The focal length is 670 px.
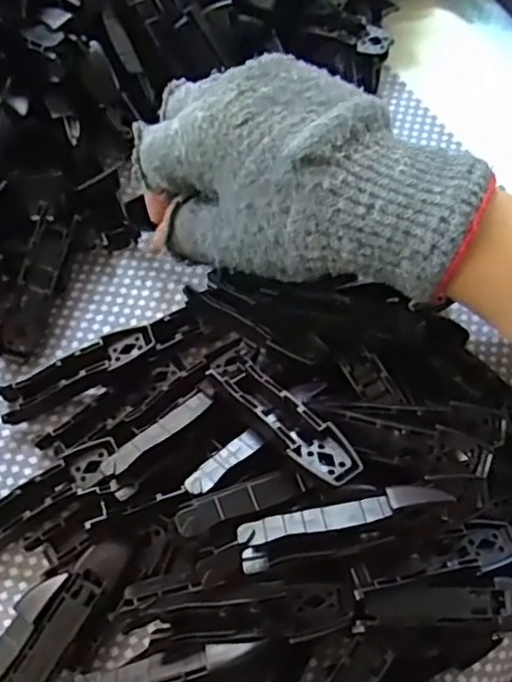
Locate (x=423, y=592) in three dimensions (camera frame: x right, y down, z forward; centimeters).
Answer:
(5.8, 8.7, 21.8)

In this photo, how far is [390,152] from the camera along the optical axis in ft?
0.825

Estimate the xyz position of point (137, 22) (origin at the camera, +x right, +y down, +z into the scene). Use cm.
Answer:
(-5.5, -14.8, 33.8)

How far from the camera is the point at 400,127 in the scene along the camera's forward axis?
36.5 centimetres

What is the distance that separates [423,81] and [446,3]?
0.192 ft

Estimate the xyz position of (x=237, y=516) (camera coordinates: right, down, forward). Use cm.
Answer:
(-0.6, 5.9, 21.8)

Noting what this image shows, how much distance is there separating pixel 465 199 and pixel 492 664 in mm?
177

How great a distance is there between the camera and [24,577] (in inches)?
10.09

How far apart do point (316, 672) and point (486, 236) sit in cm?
17.7

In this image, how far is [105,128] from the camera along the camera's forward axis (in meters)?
0.328

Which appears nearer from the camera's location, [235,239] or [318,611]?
[318,611]

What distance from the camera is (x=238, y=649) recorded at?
215mm

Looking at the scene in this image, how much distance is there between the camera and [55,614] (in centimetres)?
23.4

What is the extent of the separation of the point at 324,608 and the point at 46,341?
0.172 m

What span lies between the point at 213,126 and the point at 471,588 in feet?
0.615

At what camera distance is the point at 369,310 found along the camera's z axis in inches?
10.63

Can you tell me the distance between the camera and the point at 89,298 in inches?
12.45

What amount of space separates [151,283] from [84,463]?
0.312 ft

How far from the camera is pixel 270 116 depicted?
25.3 centimetres
